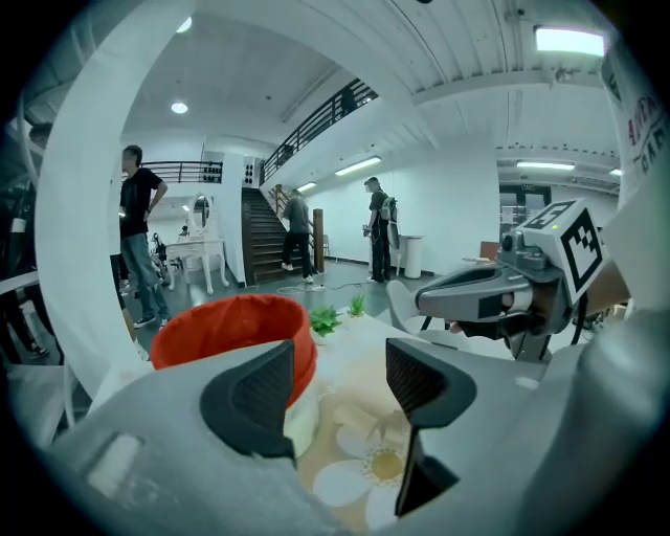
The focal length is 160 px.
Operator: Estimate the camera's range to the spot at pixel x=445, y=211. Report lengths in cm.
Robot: around 241.2 centimetres
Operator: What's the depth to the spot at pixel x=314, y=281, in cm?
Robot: around 261.6 centimetres
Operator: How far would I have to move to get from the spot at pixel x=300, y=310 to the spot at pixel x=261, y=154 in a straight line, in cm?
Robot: around 790.6 centimetres
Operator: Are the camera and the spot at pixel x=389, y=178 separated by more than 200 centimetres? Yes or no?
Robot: yes
